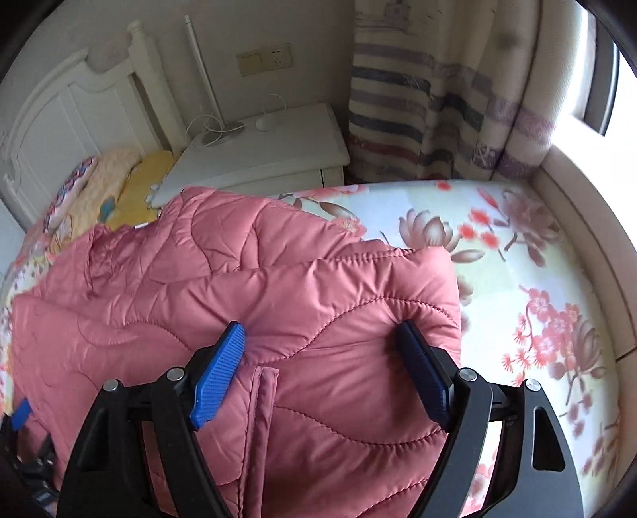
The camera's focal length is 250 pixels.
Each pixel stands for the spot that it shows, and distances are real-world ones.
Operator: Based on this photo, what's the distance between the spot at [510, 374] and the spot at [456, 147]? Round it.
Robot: 40 cm.
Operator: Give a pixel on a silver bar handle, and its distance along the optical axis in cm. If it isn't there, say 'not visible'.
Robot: not visible
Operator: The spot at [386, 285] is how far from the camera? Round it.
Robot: 10 cm.
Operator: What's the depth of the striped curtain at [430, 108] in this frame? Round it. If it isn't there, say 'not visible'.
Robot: 32 cm.
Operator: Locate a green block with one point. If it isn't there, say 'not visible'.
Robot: not visible
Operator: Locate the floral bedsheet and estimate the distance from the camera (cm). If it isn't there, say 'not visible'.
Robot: [518, 255], 15 cm
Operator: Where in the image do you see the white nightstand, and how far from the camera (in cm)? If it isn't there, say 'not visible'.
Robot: [271, 155], 53 cm
